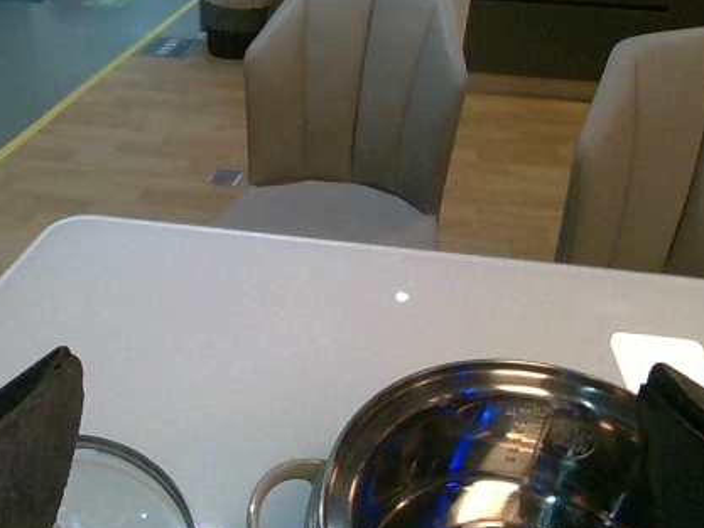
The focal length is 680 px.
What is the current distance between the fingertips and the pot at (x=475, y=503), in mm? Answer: ~370 millimetres
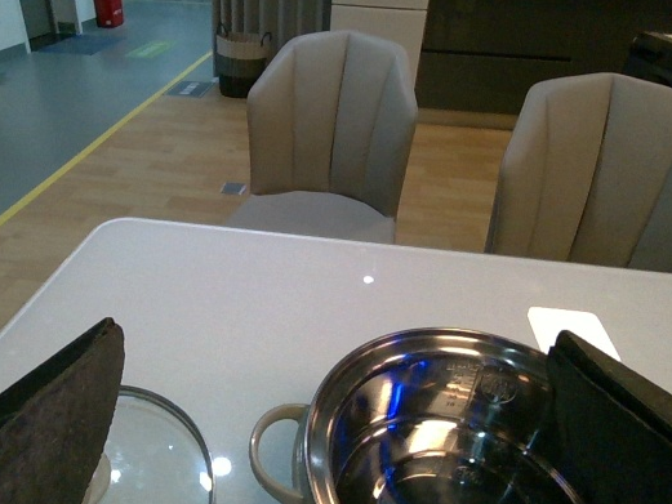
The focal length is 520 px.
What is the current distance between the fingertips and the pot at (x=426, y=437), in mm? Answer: ~370 millimetres
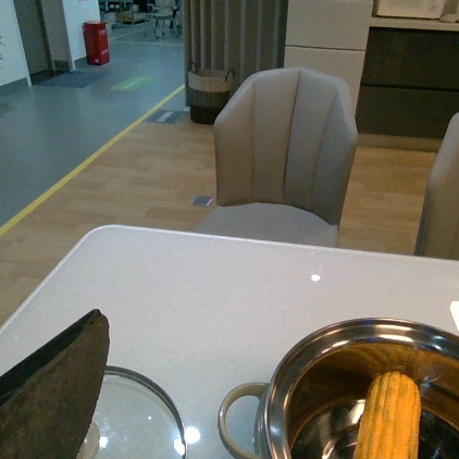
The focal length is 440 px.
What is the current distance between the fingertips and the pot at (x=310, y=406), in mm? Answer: ~337 millimetres
